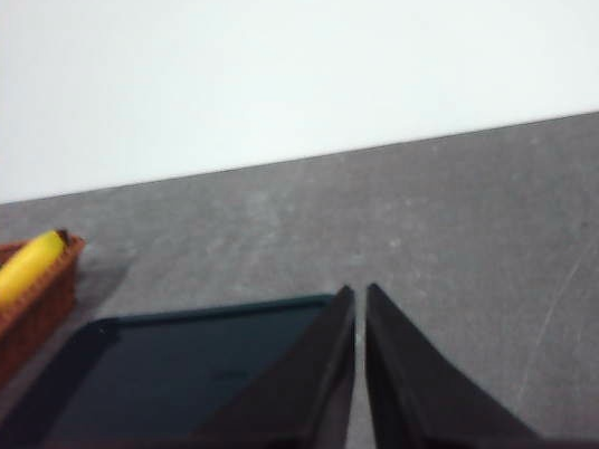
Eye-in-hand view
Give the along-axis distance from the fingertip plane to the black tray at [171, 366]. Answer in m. 0.233 metres.
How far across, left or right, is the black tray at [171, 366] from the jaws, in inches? 6.1 inches to the left.
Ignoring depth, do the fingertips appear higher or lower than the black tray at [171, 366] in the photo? Higher.
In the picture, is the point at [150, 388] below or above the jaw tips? Below.
